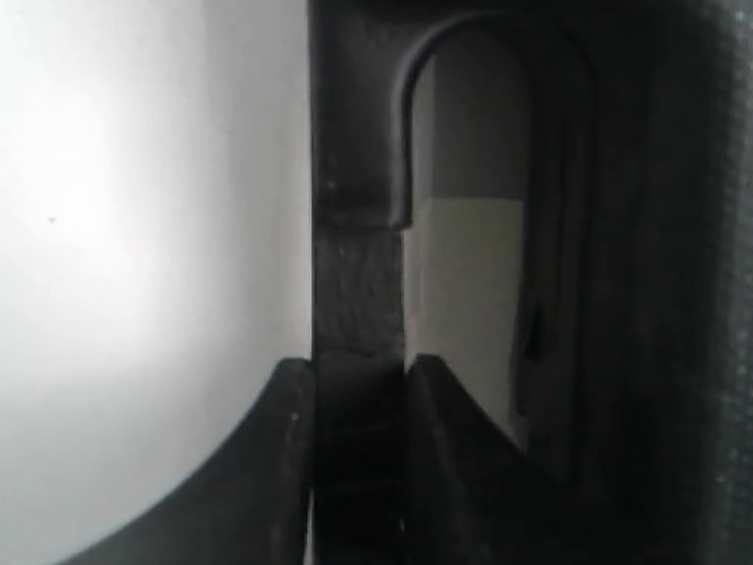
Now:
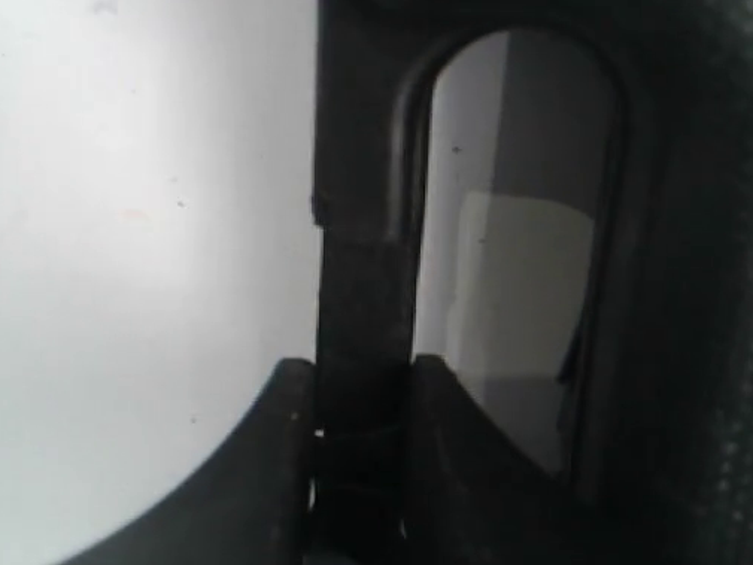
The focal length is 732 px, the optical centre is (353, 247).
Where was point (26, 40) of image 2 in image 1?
out of view
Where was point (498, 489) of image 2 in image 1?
on the gripper
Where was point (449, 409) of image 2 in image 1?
on the gripper
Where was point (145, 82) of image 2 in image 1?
out of view
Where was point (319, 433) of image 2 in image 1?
on the gripper
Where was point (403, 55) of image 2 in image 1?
moved
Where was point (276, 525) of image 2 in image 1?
on the gripper
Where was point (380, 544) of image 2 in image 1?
on the gripper
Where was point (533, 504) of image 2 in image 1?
on the gripper
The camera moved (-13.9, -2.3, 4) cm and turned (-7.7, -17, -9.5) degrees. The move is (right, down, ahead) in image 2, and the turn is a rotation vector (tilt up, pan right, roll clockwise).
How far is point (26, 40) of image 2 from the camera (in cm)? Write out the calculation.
Same point in image 1: out of view, so can't triangulate
Estimated depth ≈ 14.3 cm
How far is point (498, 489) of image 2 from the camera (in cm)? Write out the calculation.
Same point in image 1: it moves with the camera, so can't triangulate
Estimated depth ≈ 7.7 cm
